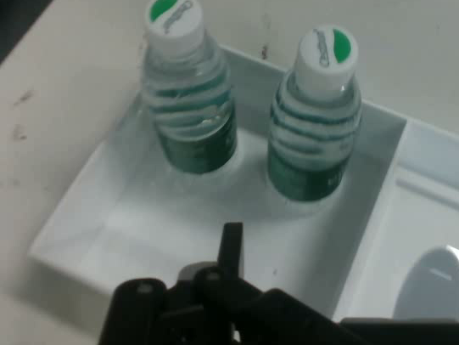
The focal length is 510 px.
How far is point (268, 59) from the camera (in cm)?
48.0
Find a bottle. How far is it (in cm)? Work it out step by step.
Location: (316, 112)
Opposite edges: (270, 109), (359, 116)
Size in pixels = sqrt((359 - 270)^2 + (116 - 109)^2) = 89 px
True size ≈ 5.3 cm
Distance from the camera = focal length * true size / size in pixels = 510 * 5.3 / 89 = 30.4 cm
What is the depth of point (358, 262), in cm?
39.0
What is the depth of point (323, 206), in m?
0.416
